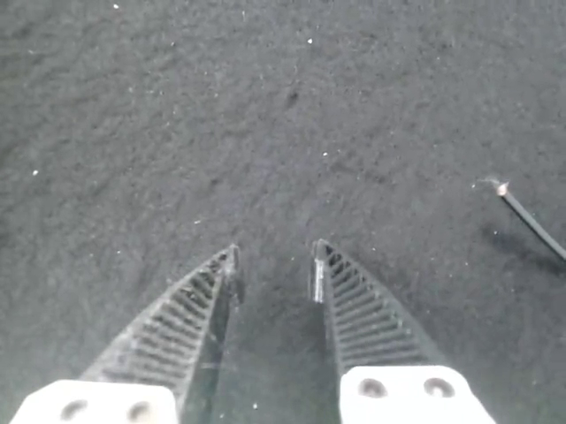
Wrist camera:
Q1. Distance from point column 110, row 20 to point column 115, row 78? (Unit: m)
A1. 0.023 m

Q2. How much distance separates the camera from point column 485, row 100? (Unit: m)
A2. 0.160 m

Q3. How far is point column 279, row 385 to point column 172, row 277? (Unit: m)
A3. 0.053 m

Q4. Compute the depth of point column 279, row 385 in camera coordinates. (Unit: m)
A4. 0.139 m

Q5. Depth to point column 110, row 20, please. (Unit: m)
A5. 0.153 m

